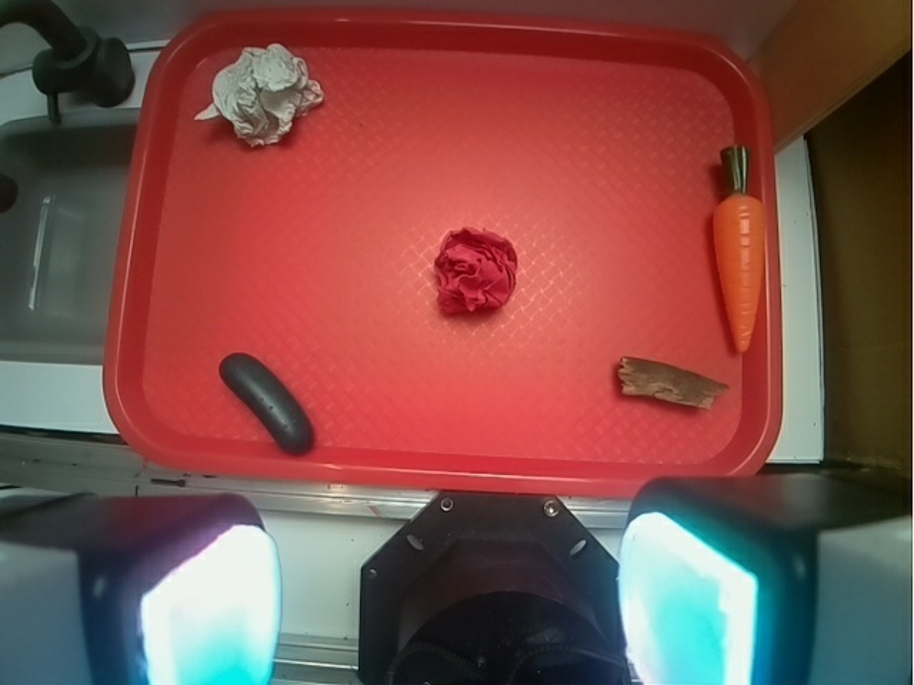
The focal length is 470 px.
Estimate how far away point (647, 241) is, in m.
0.30
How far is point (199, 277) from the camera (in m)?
0.30
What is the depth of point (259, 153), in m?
0.30
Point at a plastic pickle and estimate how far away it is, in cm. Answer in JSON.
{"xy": [264, 403], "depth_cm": 27.6}
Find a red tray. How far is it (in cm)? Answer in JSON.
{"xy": [429, 66], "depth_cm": 31.1}
